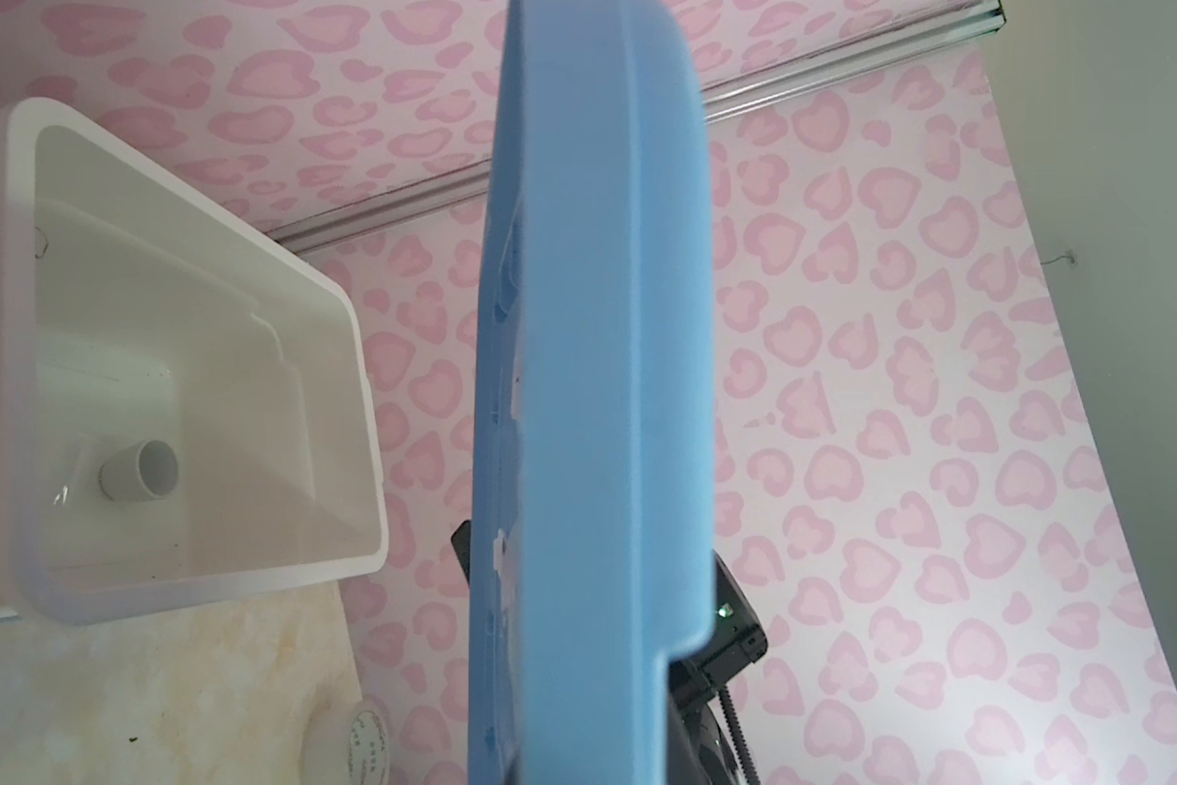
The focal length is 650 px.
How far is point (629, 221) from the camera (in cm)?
6.4
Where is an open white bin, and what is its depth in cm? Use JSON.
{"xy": [14, 364], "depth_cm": 26.7}
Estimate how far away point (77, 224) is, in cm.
38.8
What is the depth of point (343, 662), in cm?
74.7
